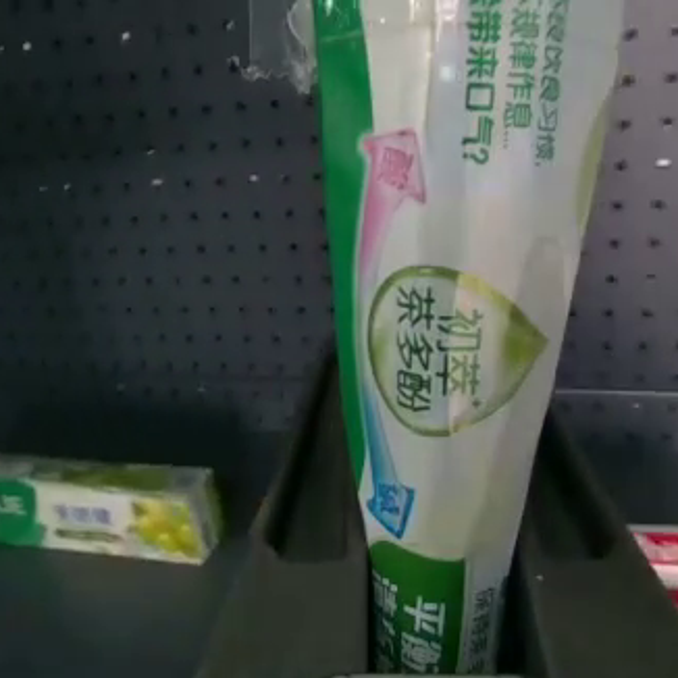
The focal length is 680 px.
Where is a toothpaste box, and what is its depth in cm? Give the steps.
Pixel: (19, 500)
Opposite edges: (58, 548), (65, 459)
Span in pixels = √((65 − 58)² + (548 − 459)²) = 89 px
Actual span ≈ 6.6 cm
Distance from the camera = focal length × actual span ÷ span in pixels = 680 × 6.6 ÷ 89 = 50.4 cm
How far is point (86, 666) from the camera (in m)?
0.403
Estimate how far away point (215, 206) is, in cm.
48.8
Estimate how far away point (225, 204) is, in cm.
48.6
